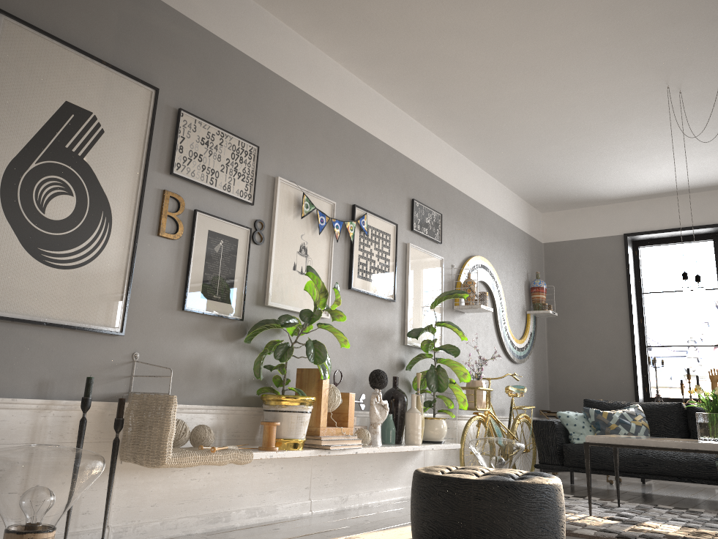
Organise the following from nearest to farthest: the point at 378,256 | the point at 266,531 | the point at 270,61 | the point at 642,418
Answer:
the point at 266,531 → the point at 270,61 → the point at 378,256 → the point at 642,418

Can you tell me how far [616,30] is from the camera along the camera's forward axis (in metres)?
4.02

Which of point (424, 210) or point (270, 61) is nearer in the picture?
point (270, 61)

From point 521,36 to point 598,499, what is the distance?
3.52m

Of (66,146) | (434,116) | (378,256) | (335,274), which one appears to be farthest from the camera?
(434,116)

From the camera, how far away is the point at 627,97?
489 cm

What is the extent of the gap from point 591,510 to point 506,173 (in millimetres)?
3468

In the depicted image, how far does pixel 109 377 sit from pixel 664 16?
372 cm

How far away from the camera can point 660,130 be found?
545 centimetres

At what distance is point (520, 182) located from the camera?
687 cm

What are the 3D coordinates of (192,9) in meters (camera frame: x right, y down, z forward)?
(-0.92, -1.43, 3.47)

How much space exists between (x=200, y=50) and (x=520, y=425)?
494 centimetres

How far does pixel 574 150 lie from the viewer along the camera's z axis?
234 inches

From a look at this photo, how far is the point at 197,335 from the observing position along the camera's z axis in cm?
335

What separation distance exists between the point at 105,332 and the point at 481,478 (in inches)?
70.6

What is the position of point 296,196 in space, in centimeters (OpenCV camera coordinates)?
(-39, -46, 405)

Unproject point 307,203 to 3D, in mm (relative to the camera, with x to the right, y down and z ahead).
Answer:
(-328, -419, 4070)

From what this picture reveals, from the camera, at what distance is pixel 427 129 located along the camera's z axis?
5626 mm

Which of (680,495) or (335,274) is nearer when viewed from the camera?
(335,274)

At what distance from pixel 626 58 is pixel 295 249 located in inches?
103

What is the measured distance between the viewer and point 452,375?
5.61m

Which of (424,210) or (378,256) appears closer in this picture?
(378,256)

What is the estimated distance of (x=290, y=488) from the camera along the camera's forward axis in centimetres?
383
